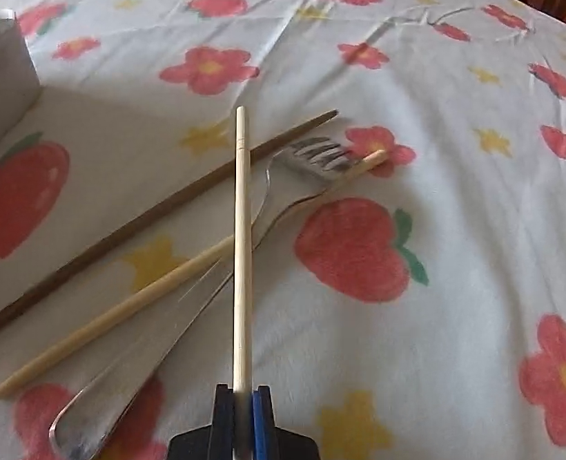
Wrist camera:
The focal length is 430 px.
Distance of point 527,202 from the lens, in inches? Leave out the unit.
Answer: 7.7
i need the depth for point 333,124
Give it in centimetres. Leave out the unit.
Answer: 21.4
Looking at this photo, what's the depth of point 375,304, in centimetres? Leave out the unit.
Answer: 15.3
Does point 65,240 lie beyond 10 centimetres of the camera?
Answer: yes
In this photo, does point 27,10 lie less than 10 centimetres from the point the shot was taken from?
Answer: no
